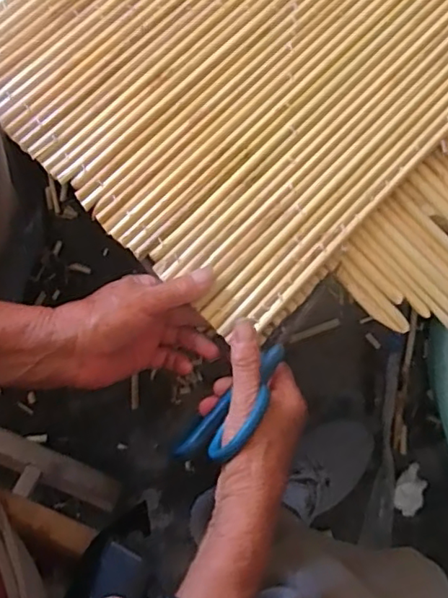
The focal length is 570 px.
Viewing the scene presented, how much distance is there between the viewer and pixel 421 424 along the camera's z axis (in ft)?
2.483

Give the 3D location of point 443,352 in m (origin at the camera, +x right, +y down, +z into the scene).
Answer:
(0.223, 0.049, 0.591)

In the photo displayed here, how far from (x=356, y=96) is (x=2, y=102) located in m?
0.276

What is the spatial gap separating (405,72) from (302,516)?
46.0 centimetres

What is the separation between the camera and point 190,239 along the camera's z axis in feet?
1.385

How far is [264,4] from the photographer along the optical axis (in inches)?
17.21

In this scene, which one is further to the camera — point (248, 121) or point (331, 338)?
point (331, 338)

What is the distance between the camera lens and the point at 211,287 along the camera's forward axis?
42.3 centimetres

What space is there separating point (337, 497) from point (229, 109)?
1.609 ft

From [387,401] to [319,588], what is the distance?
0.334 m

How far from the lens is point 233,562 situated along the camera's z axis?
0.342 m

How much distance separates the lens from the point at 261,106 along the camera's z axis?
434mm

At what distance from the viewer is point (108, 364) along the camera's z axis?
0.387 m

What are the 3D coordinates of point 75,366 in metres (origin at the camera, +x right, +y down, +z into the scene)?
(-0.096, 0.041, 0.373)

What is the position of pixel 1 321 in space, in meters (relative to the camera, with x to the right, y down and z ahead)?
(-0.137, 0.011, 0.351)

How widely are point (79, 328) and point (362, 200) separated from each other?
0.232m

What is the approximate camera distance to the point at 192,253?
421 millimetres

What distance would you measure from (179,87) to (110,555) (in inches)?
12.81

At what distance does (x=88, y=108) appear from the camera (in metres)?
0.420
